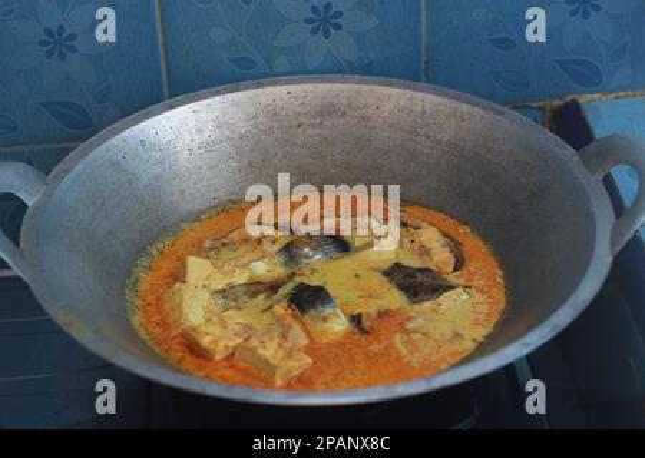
<question>Please tell me whether point <579, 135> or the food in broth is farther from the camera.</question>
<answer>Point <579, 135></answer>
<question>Kindly provide the distance between the fish piece located at <417, 282> and the food in broth located at <317, 301>.</question>
<answer>7cm</answer>
<question>What's the distance to the fish piece located at <417, 282> from the camera position?</question>
<answer>82cm</answer>
<question>Determine whether point <313, 279> is located at a distance greater than 200cm from the camera. True or false?</question>
<answer>False</answer>
<question>In this picture, how far from the camera is point <197, 202>?</question>
<answer>91cm</answer>
<question>What is the distance between point <359, 23> and point <197, 202>, measured point to point?</question>
<answer>17cm</answer>
<question>Distance, point <313, 279> to point <579, 135>?</question>
<answer>24cm</answer>
<question>What's the distance from my viewpoint to point <359, 23>?</question>
<answer>91cm</answer>
